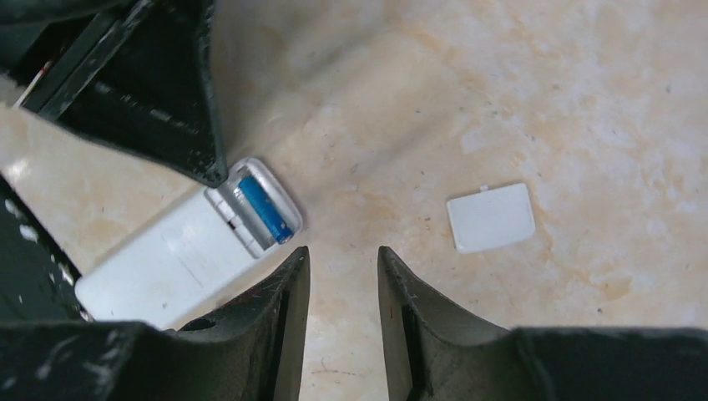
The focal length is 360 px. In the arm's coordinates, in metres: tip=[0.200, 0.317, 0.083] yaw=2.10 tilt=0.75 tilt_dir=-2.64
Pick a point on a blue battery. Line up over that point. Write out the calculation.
Blue battery: at (256, 196)
Spot straight below the gripper: (342, 223)
Offset right in the picture ≈ -0.048 m
Offset up in the picture ≈ 0.017 m
Picture right, in the arm's axes = (cos(yaw), sin(yaw)) = (cos(2.10), sin(2.10)) = (-0.505, 0.863)
Picture up, in the arm's axes = (-sin(yaw), cos(yaw)) = (-0.863, -0.505)
Move = offset right × picture right + offset up × picture up = -0.048 × (-0.505, 0.863) + 0.017 × (-0.863, -0.505) = (0.010, -0.050) m
Target = tip + move = (0.200, 0.317) + (0.010, -0.050) = (0.210, 0.267) m
Length of the move = √(0.010² + (-0.050)²) = 0.051 m
Lined up before moving (within 0.02 m)? 0.051 ≥ 0.02, so no
